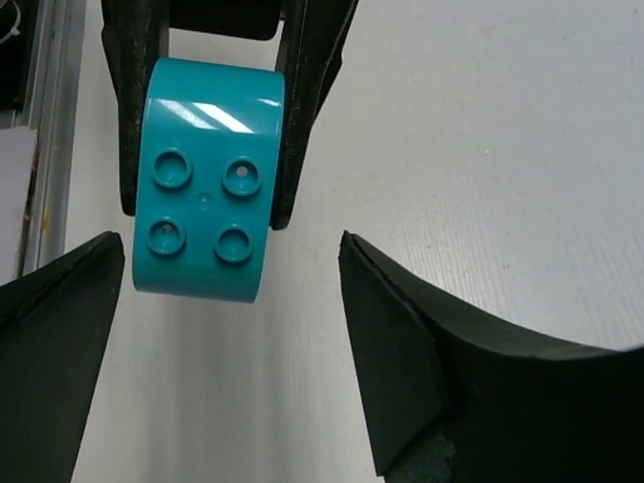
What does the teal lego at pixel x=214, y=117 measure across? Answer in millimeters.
approx. 31 millimeters
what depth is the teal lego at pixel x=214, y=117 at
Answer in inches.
approx. 4.5 inches
